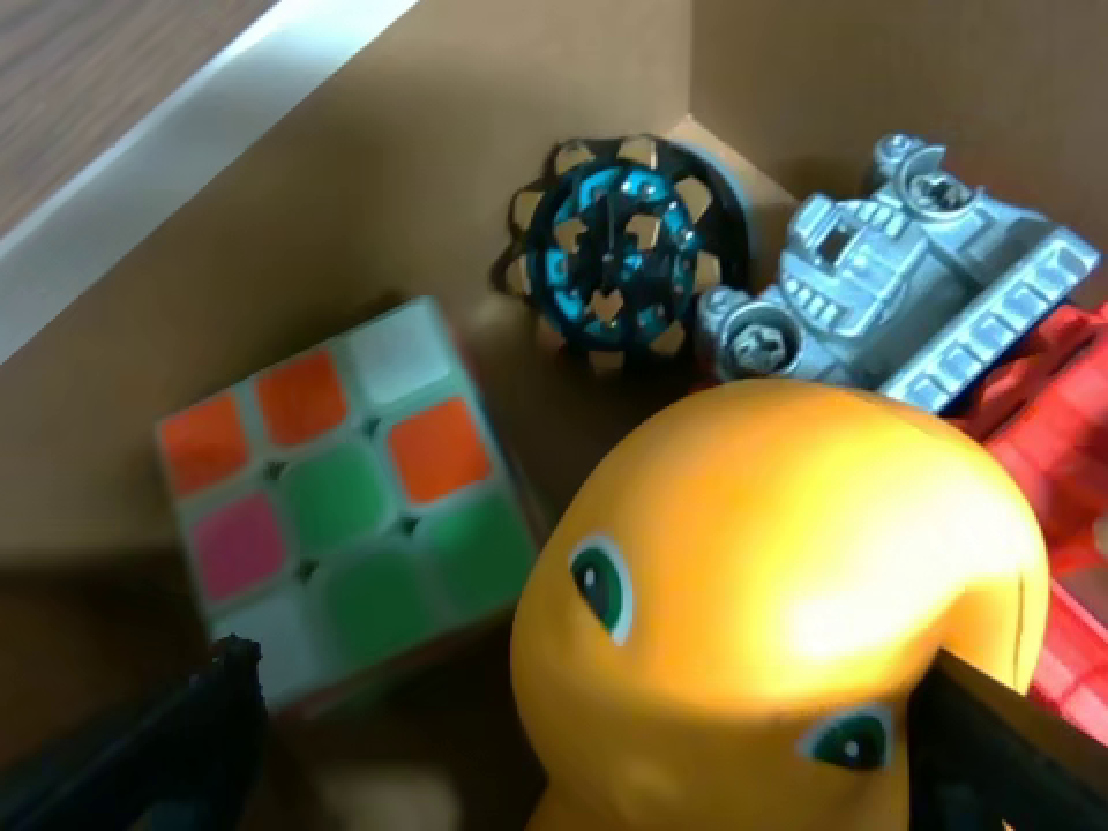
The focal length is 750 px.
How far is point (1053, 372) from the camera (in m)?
0.112
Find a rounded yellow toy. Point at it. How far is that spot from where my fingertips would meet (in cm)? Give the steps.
Where the fingertips would meet: at (556, 683), depth ≈ 9.5 cm
Rounded yellow toy: at (792, 545), depth ≈ 7.8 cm
Forward = object depth − fingertip depth = 7.8 − 9.5 = -1.7 cm
Right of the fingertips ≈ 2.5 cm
Down from the fingertips ≈ -2.0 cm
Straight-line distance = √(forward² + right² + down²) = √((-1.7)² + 2.5² + (-2.0)²) = 3.6 cm
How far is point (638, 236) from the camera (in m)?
0.160
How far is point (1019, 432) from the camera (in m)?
0.108
